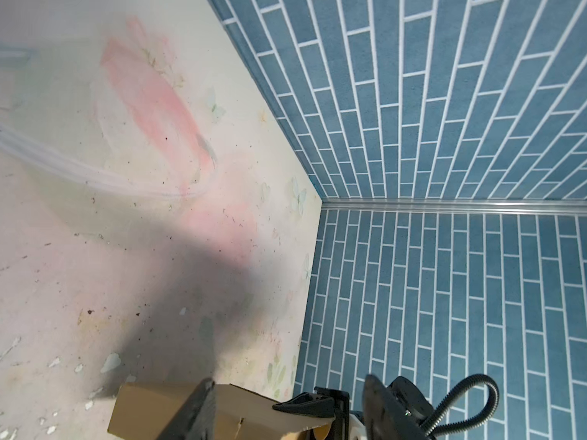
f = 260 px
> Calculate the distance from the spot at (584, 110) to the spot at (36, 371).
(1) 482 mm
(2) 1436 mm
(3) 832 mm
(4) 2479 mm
(3) 832 mm
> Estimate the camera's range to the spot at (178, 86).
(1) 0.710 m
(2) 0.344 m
(2) 0.344 m
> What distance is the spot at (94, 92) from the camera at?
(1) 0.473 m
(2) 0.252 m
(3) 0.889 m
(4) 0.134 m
(2) 0.252 m
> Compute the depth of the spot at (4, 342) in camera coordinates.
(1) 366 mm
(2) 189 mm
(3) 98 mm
(2) 189 mm
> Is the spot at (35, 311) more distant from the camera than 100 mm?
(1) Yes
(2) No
(1) Yes
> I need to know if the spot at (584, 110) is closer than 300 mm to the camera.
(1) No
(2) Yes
(1) No
